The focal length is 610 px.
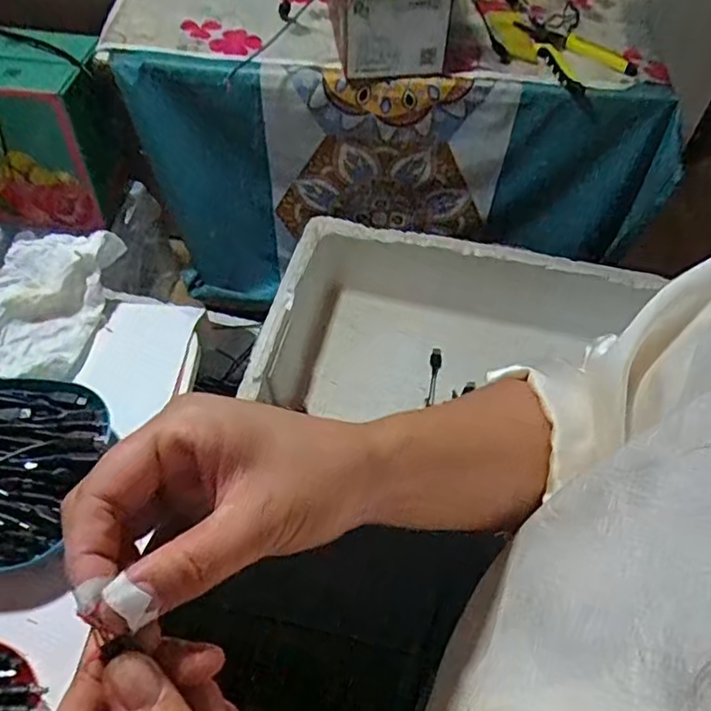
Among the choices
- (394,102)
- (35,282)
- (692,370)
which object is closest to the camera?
(692,370)

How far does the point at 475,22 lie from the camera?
743 millimetres

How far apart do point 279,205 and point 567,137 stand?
410 mm

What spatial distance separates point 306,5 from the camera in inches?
31.90

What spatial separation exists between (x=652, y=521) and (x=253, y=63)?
68.7cm

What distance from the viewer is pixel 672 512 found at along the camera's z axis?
0.244 meters

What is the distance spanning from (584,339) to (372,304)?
322 mm

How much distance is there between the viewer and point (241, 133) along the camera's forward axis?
796mm

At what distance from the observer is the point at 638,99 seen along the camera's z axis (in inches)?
30.07

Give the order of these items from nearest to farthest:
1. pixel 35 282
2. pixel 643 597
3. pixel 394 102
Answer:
pixel 643 597
pixel 35 282
pixel 394 102

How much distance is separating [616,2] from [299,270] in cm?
58.1

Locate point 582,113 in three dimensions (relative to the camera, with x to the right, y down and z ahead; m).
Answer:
(0.290, -0.308, 0.780)

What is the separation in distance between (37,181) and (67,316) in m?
0.538

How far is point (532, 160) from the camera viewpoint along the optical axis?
33.17 inches

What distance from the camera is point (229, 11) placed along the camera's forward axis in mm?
805

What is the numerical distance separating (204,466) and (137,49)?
0.681 meters

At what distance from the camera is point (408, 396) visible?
892 mm

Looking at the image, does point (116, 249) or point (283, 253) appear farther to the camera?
point (283, 253)

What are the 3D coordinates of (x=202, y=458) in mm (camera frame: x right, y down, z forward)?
(-56, 38, 223)

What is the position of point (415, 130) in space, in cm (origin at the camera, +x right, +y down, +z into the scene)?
(7.8, -29.2, 79.7)

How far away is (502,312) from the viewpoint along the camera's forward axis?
2.966 ft

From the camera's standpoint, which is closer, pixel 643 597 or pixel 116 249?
pixel 643 597

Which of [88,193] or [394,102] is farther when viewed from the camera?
[88,193]
